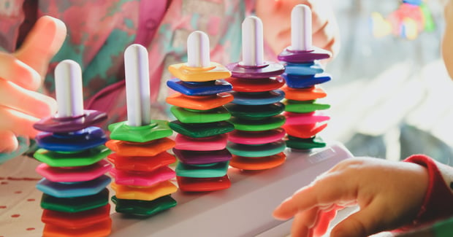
Q: Find the distance between the colorful plastic disc at (x=71, y=157) and the camera. Measure in millimetres. No need to be exact.
A: 538 mm.
Q: What is the length of the purple ring at (x=70, y=122) at its widest or tallest, whichever is longer in millimetres? No need to be exact.
A: 43 mm.
Q: what's the real distance the white plastic peg at (x=137, y=85) to the purple ring at (x=70, y=122)
Measure in millimetres. No need to be exact.
A: 55 mm.
Q: gripper aperture needed for the white plastic peg at (x=137, y=85) in millimetres? No need to be exact.
A: 14 mm.
